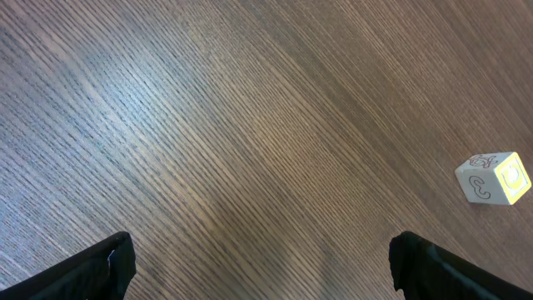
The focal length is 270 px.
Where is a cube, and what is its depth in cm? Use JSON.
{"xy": [495, 182], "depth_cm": 19.5}
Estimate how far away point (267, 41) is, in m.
0.187
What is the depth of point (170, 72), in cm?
16.3
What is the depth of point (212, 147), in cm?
16.5
